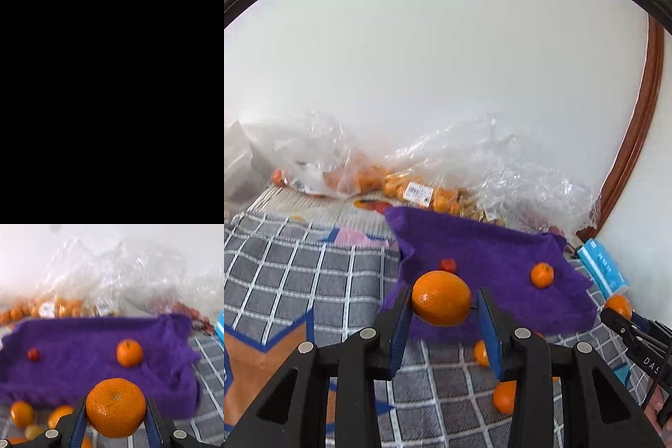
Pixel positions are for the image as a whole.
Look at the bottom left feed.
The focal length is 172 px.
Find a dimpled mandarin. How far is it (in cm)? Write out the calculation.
Pixel: (116, 408)
Edge pixels: (85, 408), (146, 408)
Apparent span = 146 - 85 = 61 px
True span ~ 3.7 cm
Distance = focal length * true span / apparent span = 172 * 3.7 / 61 = 10.4 cm
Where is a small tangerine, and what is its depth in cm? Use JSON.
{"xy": [129, 353], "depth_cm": 26.3}
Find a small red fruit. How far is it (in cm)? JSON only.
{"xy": [33, 354], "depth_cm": 28.3}
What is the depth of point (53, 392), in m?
0.20
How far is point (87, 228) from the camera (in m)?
0.38
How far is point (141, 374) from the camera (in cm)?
26.1
